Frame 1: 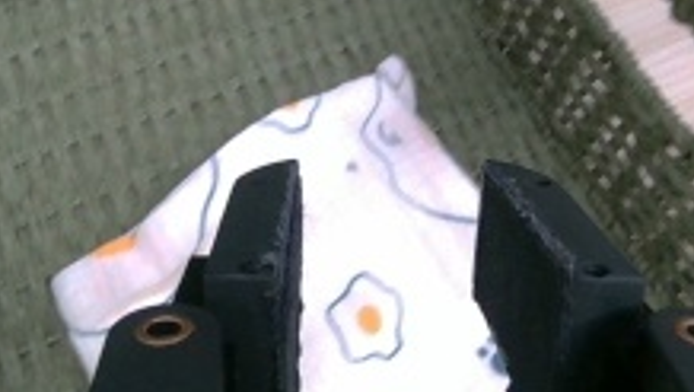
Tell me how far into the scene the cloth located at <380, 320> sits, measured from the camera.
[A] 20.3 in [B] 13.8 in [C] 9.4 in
C
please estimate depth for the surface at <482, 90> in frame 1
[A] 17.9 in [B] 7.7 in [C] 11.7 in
C
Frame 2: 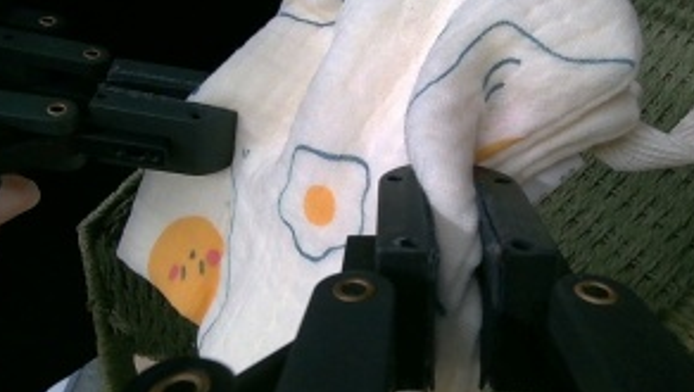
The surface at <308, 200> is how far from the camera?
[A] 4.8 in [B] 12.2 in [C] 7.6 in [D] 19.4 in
A
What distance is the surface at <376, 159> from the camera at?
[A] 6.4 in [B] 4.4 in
B
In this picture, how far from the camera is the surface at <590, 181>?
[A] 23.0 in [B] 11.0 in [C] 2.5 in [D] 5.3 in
B
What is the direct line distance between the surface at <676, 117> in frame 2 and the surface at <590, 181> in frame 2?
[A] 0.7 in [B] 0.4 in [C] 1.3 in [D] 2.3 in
D
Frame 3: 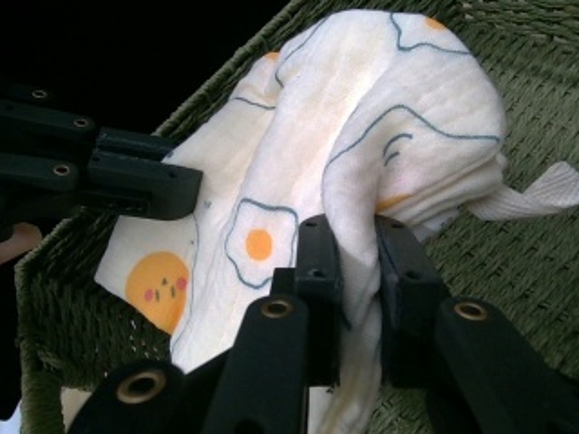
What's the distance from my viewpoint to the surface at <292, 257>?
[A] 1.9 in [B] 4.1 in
B
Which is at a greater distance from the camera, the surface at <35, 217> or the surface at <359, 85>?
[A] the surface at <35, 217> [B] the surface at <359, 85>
A
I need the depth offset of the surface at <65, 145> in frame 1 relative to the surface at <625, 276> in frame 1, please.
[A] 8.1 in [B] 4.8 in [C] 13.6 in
A
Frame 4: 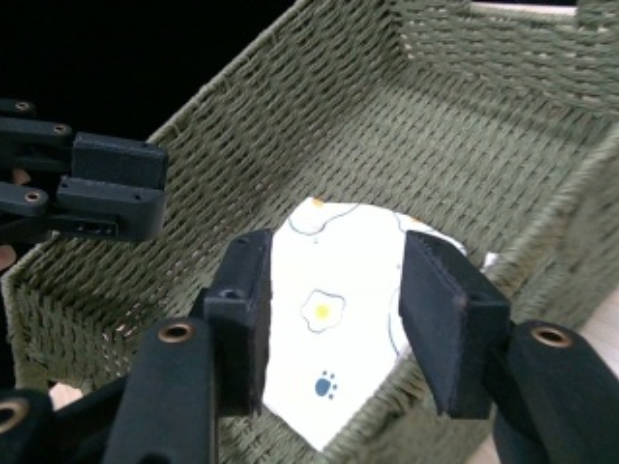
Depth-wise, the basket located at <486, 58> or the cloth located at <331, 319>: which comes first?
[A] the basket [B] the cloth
B
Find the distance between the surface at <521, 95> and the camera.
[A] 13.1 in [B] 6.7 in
A
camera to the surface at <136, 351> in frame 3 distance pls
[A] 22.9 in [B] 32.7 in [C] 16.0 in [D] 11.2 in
D
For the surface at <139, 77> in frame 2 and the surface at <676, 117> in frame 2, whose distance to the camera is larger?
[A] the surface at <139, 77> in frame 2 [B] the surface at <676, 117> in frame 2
B
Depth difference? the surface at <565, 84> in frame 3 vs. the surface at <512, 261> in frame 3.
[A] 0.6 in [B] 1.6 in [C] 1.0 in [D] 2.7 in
B
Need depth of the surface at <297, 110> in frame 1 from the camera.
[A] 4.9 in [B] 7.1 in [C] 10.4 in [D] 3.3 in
C
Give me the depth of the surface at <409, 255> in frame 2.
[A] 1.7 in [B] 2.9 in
B
